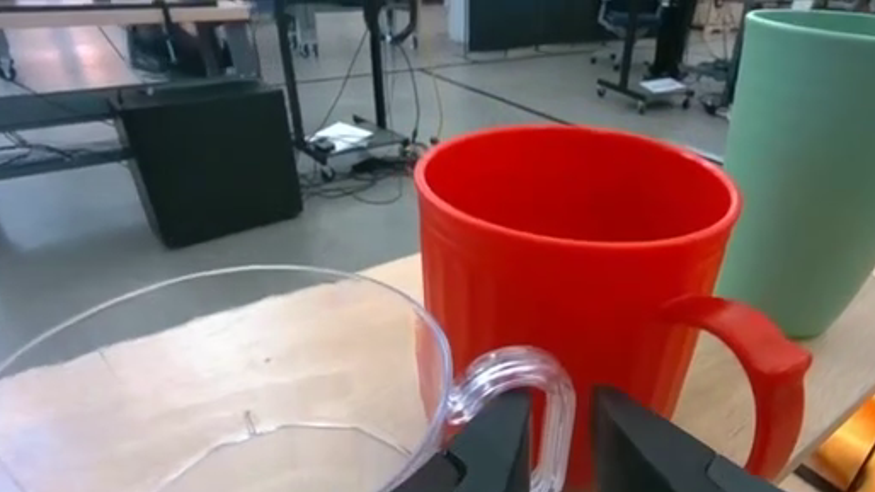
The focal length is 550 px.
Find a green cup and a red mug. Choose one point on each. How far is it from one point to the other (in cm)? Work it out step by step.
Green cup: pixel (846, 154), depth ~ 19.4 cm
Red mug: pixel (574, 288), depth ~ 12.2 cm
Offset in the image plane ~ 11.7 cm
Depth offset = 19.4 - 12.2 = 7.2 cm
Straight-line distance = sqrt(offset in the image plane**2 + depth offset**2) = sqrt(11.7**2 + 7.2**2) = 13.7 cm
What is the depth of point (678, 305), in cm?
12.7
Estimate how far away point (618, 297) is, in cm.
12.4
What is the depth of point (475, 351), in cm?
14.6
